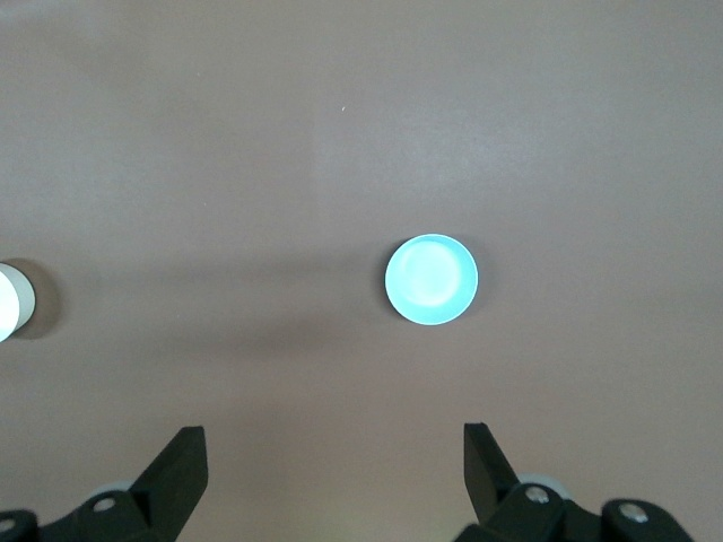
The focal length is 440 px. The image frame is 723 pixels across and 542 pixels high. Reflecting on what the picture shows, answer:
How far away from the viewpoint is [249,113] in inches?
22.96

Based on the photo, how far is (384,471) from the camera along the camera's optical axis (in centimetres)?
66.4

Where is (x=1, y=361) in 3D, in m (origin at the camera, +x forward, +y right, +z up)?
(0.645, -0.540, -0.133)

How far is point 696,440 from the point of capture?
25.43 inches

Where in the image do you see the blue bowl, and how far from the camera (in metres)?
(433,280), 0.606 metres

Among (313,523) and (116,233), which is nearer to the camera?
(116,233)

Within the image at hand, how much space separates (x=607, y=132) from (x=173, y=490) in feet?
2.100

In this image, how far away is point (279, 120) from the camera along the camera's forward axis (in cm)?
58.4

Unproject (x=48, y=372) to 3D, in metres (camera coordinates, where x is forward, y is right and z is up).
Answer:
(0.646, -0.472, -0.148)

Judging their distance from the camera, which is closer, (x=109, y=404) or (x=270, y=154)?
(x=270, y=154)

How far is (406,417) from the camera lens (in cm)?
64.9

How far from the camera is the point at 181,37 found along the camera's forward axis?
57.0 centimetres

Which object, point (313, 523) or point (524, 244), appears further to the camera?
point (313, 523)

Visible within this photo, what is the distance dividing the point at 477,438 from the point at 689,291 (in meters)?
0.635

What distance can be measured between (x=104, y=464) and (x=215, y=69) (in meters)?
0.610

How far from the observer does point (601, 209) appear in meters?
0.593

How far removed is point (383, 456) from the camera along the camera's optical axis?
2.165 feet

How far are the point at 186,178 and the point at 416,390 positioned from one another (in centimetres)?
44.2
